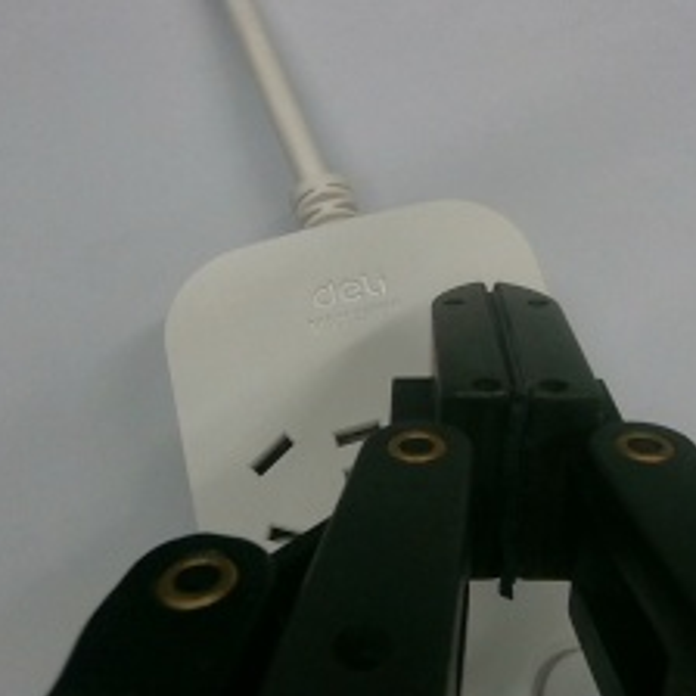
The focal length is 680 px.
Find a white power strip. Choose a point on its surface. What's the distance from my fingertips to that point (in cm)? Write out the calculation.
Where the fingertips would meet: pixel (471, 344), depth ~ 10.8 cm
White power strip: pixel (296, 334), depth ~ 11.4 cm
Forward = object depth - fingertip depth = 11.4 - 10.8 = 0.6 cm
Right of the fingertips ~ -2.9 cm
Down from the fingertips ~ -0.2 cm
Total distance = sqrt(forward**2 + right**2 + down**2) = sqrt(0.6**2 + (-2.9)**2 + (-0.2)**2) = 3.0 cm
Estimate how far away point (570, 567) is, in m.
0.08
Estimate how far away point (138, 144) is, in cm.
16.2
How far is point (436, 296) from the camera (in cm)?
11.7
